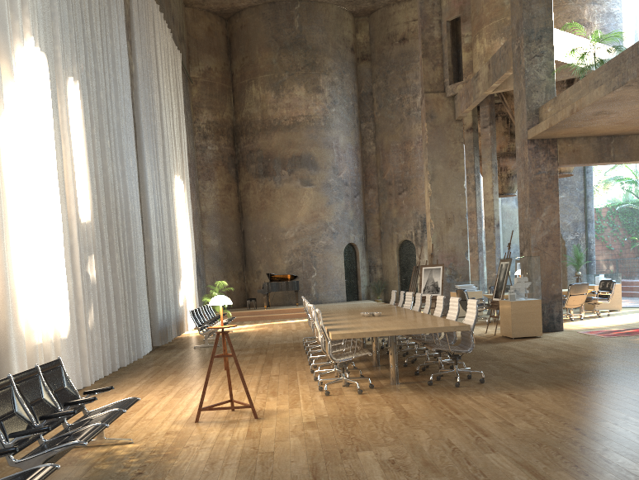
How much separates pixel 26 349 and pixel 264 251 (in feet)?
66.7

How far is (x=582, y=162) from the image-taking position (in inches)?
579

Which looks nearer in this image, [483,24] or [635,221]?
[483,24]

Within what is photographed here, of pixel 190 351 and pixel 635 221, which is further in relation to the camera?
pixel 635 221

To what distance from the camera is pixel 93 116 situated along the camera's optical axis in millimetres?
11801

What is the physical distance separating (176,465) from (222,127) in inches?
954

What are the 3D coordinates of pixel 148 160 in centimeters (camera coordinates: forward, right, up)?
(1656, -379, 172)

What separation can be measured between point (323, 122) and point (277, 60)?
2.78m

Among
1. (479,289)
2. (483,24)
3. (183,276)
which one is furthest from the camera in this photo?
(479,289)

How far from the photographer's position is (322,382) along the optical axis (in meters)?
9.34

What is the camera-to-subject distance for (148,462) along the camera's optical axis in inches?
227

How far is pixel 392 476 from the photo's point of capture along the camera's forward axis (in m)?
4.89

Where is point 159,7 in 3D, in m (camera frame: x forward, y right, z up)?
(21.65, -4.49, 6.45)

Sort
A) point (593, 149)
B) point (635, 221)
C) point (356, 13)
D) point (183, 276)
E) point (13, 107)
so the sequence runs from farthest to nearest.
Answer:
point (635, 221), point (356, 13), point (183, 276), point (593, 149), point (13, 107)

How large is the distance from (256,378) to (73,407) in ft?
14.1

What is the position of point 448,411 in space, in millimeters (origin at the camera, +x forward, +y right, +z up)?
(7075, 1293, -1701)

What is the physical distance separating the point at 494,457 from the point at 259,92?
24.5m

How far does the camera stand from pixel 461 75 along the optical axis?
2305cm

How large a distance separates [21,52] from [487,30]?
515 inches

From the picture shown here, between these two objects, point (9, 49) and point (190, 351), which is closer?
point (9, 49)

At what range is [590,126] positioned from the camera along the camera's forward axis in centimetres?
1366

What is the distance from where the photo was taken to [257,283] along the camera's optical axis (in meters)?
28.6

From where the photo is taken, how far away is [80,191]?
1072 centimetres
